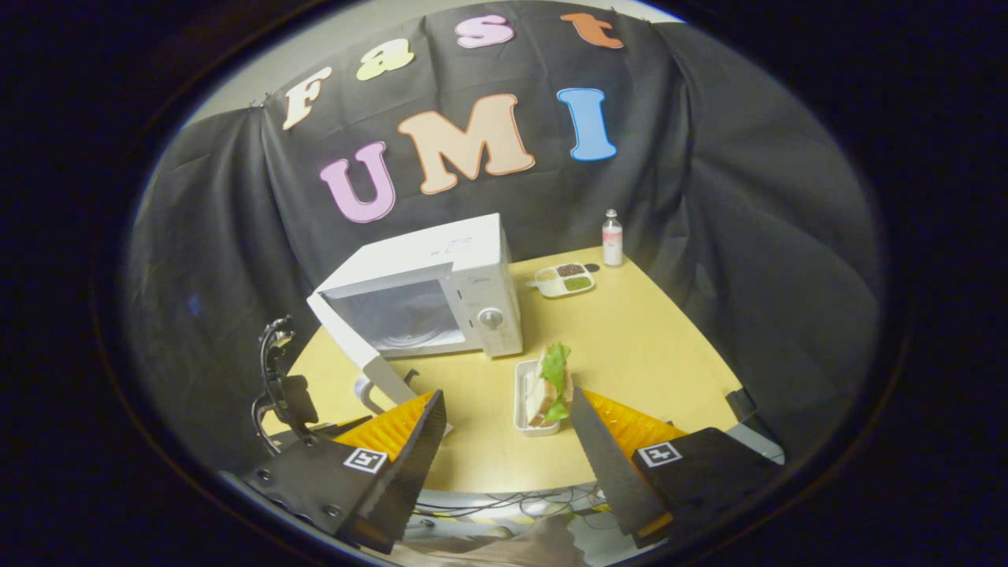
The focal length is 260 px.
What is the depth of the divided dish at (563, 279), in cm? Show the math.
True size ≈ 17.5 cm
Edge pixels: (534, 286), (592, 274)
Size in pixels = √((592 − 534)² + (286 − 274)²) = 59 px
Depth = focal length × true size / size in pixels = 260 × 17.5 / 59 = 77.1 cm
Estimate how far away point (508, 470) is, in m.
0.307
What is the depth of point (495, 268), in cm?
40.4
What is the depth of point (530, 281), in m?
0.759
